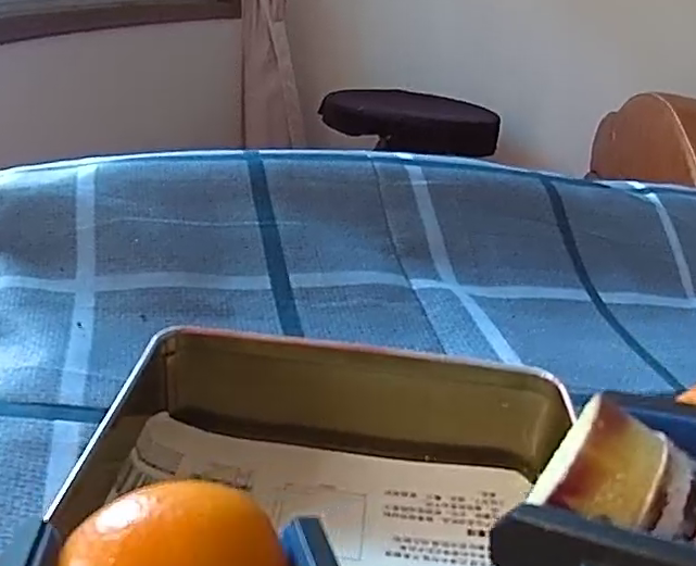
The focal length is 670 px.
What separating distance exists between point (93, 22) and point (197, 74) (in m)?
0.582

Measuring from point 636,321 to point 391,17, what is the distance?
227.2 centimetres

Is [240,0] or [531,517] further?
[240,0]

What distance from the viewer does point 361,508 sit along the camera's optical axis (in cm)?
22.5

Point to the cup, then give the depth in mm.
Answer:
(617, 478), 111 mm

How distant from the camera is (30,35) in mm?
1277

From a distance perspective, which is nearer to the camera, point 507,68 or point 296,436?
point 296,436

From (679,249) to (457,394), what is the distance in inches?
12.67

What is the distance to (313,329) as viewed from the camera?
0.334 meters

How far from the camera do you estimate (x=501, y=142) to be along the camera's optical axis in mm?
2510

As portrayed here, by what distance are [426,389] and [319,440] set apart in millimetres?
48

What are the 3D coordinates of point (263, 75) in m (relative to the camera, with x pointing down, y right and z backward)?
(-0.760, -0.278, -2.342)

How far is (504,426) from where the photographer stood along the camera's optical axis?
0.800 ft

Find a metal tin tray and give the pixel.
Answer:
[362, 364]

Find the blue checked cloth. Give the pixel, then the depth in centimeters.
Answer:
(296, 255), 37.0 centimeters

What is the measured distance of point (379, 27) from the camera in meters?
2.449

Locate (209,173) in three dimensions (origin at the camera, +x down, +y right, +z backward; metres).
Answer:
(-0.068, -0.083, -0.397)

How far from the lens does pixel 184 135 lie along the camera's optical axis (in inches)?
80.54

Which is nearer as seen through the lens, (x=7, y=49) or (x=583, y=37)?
(x=7, y=49)

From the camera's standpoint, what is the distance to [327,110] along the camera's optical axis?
210.2 cm
